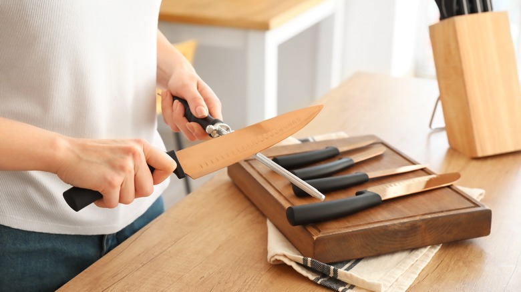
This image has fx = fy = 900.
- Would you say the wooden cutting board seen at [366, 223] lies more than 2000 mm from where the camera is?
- Nope
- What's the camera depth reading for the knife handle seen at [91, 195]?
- 1036 mm
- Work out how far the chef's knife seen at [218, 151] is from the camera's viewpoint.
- 1131 mm
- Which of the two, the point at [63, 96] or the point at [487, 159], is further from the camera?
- The point at [487, 159]
